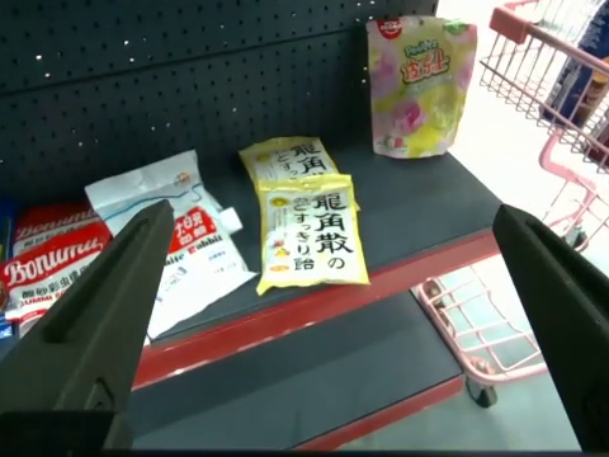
Input: What distance is there between point x=410, y=349 and point x=548, y=316? (in millimeters)
Output: 810 mm
Input: What's the depth to point x=410, y=349? (in millimeters)
Output: 858 mm
Input: What distance is there between point x=297, y=291 and point x=391, y=92? (in millimeters)
Output: 333 mm
Input: nearer the camera? point x=116, y=377 or point x=56, y=249
Output: point x=116, y=377
Input: Please compare point x=297, y=291 and point x=293, y=368 and say which is nearer to the camera.
Output: point x=297, y=291
Input: what depth is point x=548, y=316 at
(in millimeters)
Output: 99 mm
